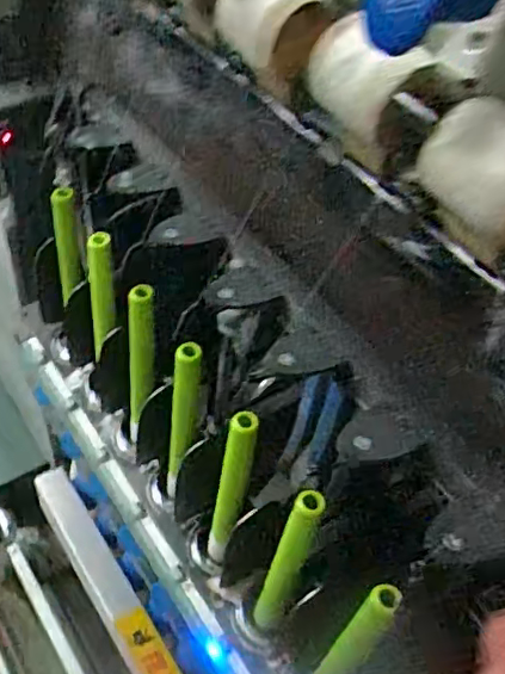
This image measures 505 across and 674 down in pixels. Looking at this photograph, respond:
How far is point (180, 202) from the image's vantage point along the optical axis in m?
0.541

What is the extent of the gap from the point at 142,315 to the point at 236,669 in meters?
0.293

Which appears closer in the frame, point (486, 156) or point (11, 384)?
point (486, 156)

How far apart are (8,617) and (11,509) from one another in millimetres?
217

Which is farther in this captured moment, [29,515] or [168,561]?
[29,515]

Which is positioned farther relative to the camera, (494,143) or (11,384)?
(11,384)

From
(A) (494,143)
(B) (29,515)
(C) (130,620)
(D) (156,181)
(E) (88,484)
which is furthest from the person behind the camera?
(B) (29,515)

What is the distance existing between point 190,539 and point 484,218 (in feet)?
1.422

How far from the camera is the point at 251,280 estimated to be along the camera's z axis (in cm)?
50.3

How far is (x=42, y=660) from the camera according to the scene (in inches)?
45.70

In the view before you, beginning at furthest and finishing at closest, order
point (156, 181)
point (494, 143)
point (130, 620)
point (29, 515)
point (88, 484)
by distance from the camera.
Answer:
point (29, 515) → point (88, 484) → point (130, 620) → point (156, 181) → point (494, 143)

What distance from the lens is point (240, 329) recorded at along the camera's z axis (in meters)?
0.587

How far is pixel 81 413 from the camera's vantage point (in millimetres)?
684

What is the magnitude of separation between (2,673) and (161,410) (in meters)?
0.847

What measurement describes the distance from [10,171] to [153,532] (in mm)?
445

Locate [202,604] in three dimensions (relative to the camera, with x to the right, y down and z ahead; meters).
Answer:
(-0.043, 0.231, 0.572)

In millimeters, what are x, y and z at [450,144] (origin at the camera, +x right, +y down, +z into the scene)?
(72, -71, 268)

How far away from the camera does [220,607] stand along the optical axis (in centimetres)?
56.9

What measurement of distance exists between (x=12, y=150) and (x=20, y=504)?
85.2cm

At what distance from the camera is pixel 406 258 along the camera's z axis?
1.218 feet

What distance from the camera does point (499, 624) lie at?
28.3 centimetres

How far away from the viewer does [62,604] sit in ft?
4.056

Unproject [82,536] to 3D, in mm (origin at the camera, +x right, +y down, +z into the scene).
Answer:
(-244, 288, 946)
